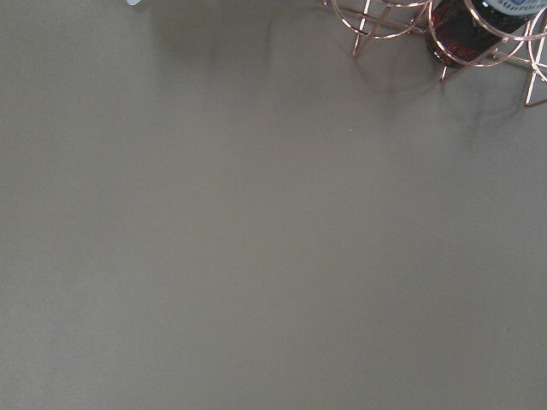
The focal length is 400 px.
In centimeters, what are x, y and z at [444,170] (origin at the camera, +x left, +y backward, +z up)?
(-17.3, -40.3, 3.7)

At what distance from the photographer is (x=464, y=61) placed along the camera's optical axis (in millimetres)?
364

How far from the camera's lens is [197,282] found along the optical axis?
1.293ft

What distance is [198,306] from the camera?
394mm

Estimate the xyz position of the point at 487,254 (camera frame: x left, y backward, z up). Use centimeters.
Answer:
(-21.8, -40.5, -4.8)

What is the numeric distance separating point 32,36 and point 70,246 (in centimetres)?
20.9

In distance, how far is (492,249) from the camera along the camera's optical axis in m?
0.405

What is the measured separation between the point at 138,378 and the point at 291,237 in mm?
205

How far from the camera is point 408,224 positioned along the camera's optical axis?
0.402 metres

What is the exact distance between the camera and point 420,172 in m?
0.402

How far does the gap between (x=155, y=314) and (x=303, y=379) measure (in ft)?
0.528

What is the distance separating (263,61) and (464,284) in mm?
303

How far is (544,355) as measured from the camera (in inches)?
16.05

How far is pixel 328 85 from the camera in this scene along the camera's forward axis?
39.9 centimetres

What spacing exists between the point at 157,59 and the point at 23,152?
160 mm

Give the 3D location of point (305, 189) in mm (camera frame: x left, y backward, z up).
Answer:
(-32, -398, 18)

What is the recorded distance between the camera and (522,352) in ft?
1.334

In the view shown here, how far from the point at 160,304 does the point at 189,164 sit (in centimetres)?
14.2
